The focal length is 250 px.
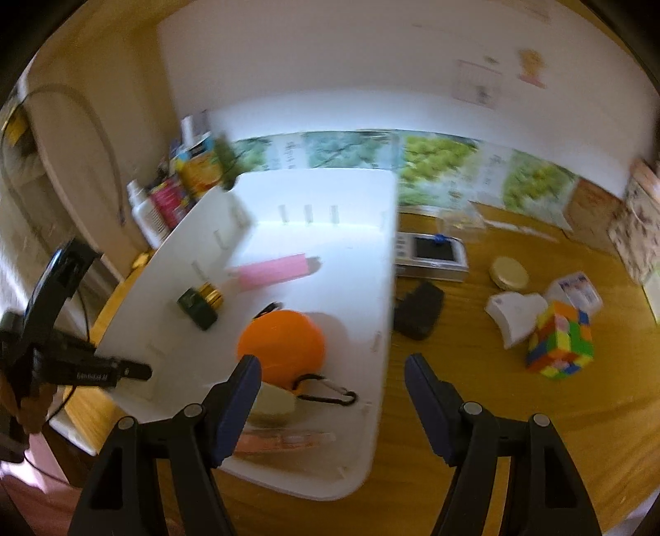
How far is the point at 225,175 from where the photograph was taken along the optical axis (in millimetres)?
477

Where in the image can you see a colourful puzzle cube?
(561, 344)

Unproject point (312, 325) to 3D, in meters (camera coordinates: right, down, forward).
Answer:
(-0.018, 0.029, 0.208)

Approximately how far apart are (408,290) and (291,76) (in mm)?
377

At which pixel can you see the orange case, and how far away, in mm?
(281,346), 193 mm

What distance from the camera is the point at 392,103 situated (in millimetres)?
310

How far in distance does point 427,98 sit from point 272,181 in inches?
10.61

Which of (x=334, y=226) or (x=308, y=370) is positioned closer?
(x=308, y=370)

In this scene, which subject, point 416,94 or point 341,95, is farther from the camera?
point 341,95

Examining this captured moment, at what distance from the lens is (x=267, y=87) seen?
31.8cm

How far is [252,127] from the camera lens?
38.3cm

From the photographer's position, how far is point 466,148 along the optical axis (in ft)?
1.091

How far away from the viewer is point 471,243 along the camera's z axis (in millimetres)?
307

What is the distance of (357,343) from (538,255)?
0.305m

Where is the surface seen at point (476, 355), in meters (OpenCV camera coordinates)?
(0.139, 0.063, 0.214)

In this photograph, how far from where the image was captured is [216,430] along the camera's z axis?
0.210ft

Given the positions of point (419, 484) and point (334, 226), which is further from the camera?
point (334, 226)

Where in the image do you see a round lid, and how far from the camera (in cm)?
(510, 272), 25.4 cm

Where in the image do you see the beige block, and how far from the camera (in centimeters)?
(274, 402), 15.6 centimeters

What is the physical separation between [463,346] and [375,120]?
0.353 meters

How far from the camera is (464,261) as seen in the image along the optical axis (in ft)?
0.845
